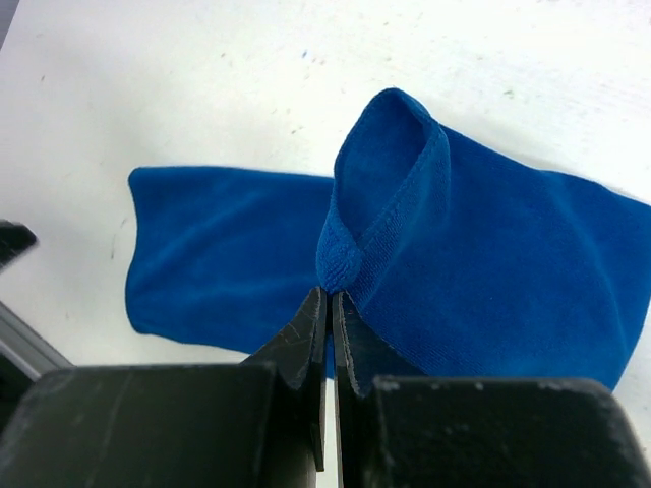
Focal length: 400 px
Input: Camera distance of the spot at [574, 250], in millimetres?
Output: Around 244mm.
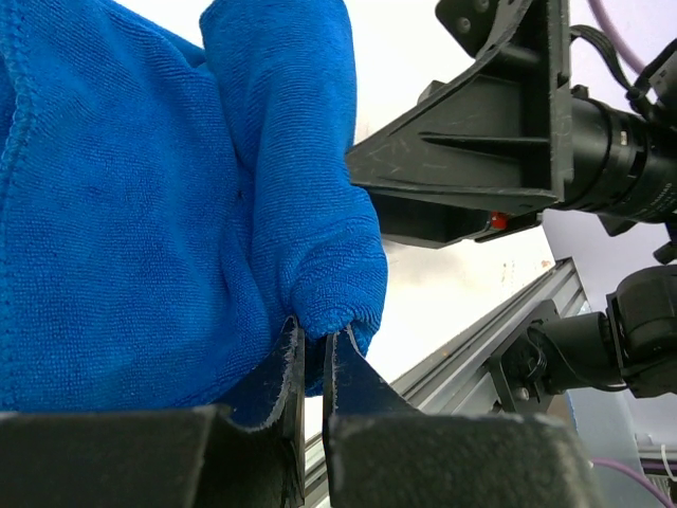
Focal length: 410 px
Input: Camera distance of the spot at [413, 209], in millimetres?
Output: Around 226mm.
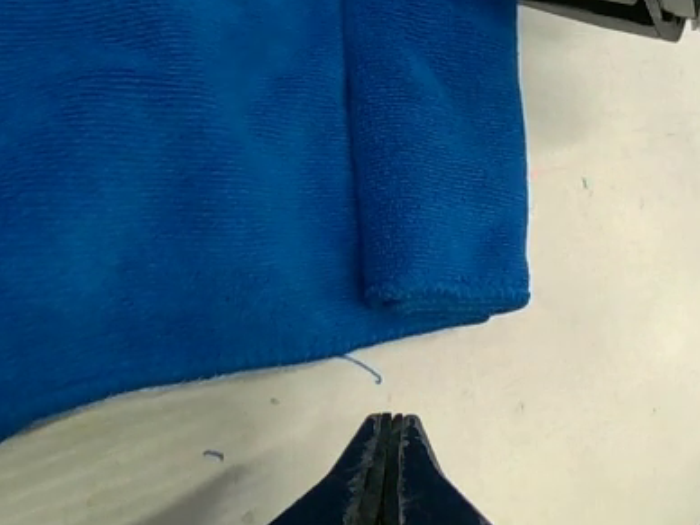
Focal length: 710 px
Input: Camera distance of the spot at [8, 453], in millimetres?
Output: Around 138mm.
